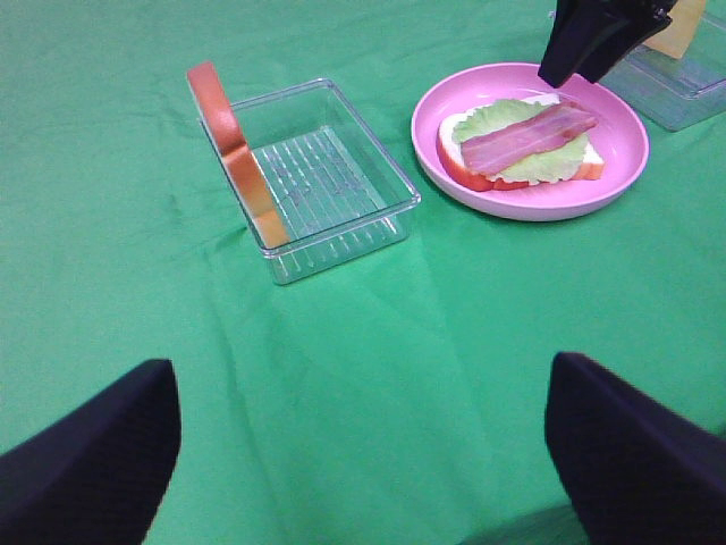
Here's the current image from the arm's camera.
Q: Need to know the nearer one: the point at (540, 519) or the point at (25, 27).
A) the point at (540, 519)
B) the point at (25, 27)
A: A
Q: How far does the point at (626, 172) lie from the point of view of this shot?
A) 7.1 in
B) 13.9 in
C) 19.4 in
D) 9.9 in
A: C
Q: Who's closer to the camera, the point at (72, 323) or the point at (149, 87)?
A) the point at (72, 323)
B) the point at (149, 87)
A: A
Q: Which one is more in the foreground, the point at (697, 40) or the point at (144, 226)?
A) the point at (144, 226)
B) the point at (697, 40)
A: A
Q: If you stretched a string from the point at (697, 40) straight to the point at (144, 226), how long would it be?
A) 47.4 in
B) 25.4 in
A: B
